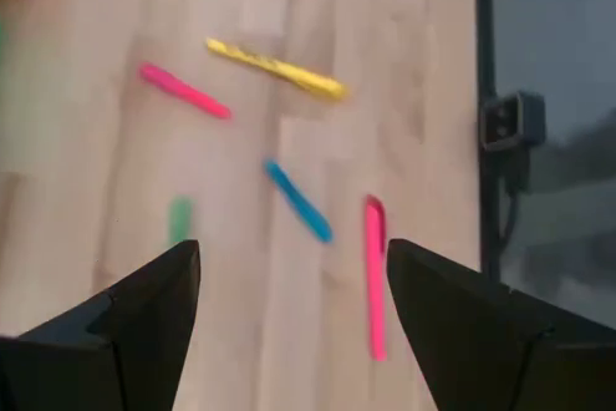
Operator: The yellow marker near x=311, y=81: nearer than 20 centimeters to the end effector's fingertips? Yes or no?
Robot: no
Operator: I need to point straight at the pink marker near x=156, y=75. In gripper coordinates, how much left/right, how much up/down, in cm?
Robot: Move 10 centimeters to the left and 3 centimeters up.
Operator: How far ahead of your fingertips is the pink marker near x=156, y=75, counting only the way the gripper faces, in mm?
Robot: Still 267 millimeters.
